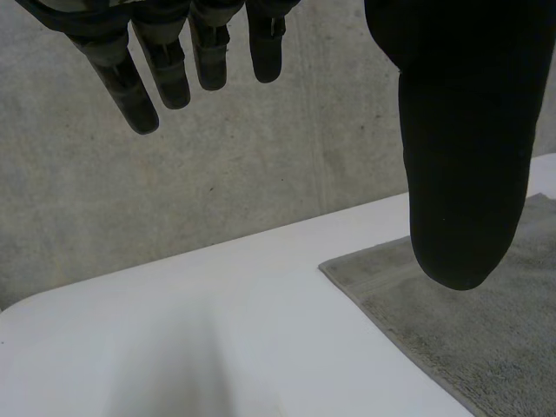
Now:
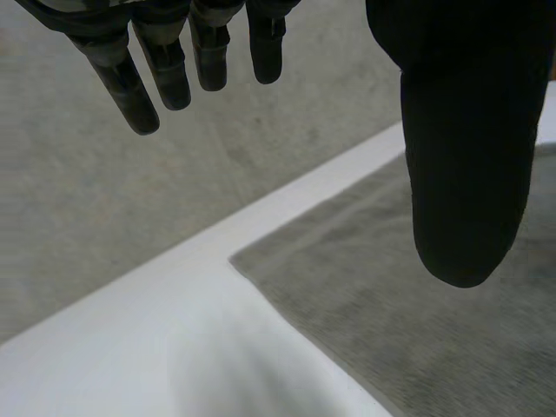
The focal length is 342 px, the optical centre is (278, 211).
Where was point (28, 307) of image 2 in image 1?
[88, 259]
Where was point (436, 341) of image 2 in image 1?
out of view
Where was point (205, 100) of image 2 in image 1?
[317, 93]
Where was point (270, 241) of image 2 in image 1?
[369, 259]
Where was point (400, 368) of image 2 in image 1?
out of view
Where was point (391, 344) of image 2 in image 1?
out of view
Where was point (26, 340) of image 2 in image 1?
[81, 292]
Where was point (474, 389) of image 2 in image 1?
out of view
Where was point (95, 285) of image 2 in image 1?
[157, 254]
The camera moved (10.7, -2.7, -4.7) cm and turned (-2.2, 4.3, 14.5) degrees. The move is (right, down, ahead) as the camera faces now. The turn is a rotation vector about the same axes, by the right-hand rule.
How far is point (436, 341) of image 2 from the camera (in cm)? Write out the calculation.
Match in image 1: out of view, so can't triangulate
Estimated depth ≈ 25.1 cm
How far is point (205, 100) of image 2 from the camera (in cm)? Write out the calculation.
Match in image 1: (317, 93)
Lens distortion: small
Corrected for the turn = (317, 93) rotated by (2.2, -4.3, -14.5) degrees = (259, 76)
Shift in x = 259 - 205 = 54 px
Pixels from centre = 259 - 278 = -19 px
Depth = (focal length × move right - pixels from centre × move ahead) / shift = (342 × 10.7 - (-19) × (-4.7)) / 54 = (3659.4 - 89.3) / 54 = 3570.1 / 54 = 66.1 cm
